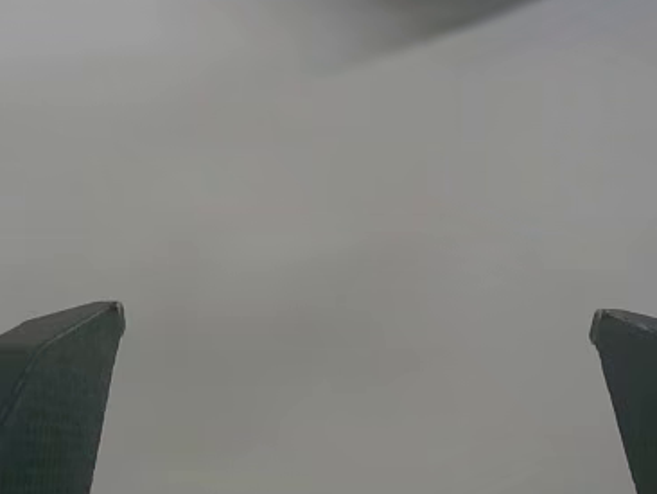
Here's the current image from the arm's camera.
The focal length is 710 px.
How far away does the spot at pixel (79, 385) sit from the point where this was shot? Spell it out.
eight centimetres

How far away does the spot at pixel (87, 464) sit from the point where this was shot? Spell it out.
nine centimetres

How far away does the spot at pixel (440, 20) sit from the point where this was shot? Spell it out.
twenty-two centimetres

